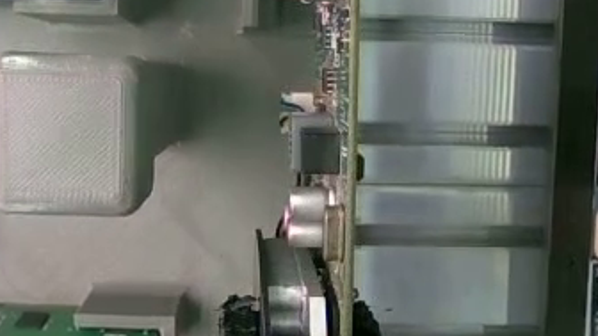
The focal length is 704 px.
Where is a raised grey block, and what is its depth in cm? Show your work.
Location: (61, 130)
Edge pixels: (67, 54), (67, 214)
Apparent size = 214 − 54 = 160 px
True size ≈ 2.8 cm
Distance from the camera = focal length × true size ÷ apparent size = 704 × 2.8 ÷ 160 = 12.3 cm
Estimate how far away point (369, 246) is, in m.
0.274
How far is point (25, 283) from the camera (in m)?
0.266
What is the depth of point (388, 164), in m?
0.272
